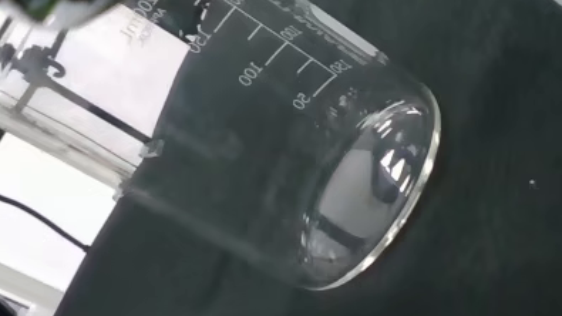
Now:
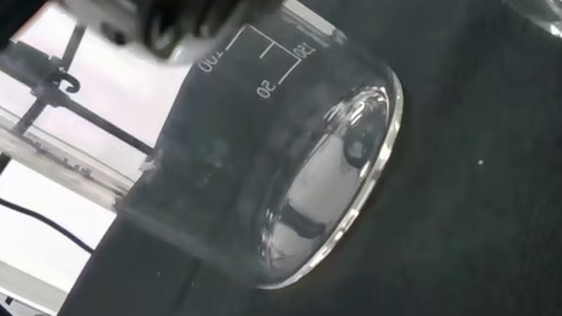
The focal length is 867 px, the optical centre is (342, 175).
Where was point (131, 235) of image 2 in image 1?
[137, 225]
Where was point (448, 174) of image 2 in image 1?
[500, 189]
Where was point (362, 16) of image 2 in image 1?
[380, 23]
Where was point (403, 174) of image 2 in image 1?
[448, 187]
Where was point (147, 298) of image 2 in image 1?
[167, 292]
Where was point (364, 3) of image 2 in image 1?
[382, 10]
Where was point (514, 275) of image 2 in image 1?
out of view
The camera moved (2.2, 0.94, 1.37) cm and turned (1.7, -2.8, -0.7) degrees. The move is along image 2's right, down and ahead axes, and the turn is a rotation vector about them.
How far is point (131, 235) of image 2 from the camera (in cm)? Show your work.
Same point in image 1: (137, 225)
Lens distortion: small
Without the rotation = (137, 225) rotated by (-1.7, 2.8, 0.7) degrees = (180, 248)
Disparity in x = 180 - 131 = 49 px
Pixels from centre = 180 - 342 = -162 px
Depth = (focal length * move right - pixels from centre * move ahead) / disparity = (867 * 2.2 - (-162) * 1.37) / 49 = (1907.4 - (-221.94)) / 49 = 2129.34 / 49 = 43.5 cm
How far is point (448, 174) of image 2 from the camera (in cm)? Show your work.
Same point in image 1: (500, 189)
Lens distortion: small
Without the rotation = (500, 189) rotated by (-1.7, 2.8, 0.7) degrees = (544, 217)
Disparity in x = 544 - 448 = 96 px
Pixels from centre = 544 - 342 = 202 px
Depth = (focal length * move right - pixels from centre * move ahead) / disparity = (867 * 2.2 - 202 * 1.37) / 96 = (1907.4 - 276.74) / 96 = 1630.66 / 96 = 17.0 cm
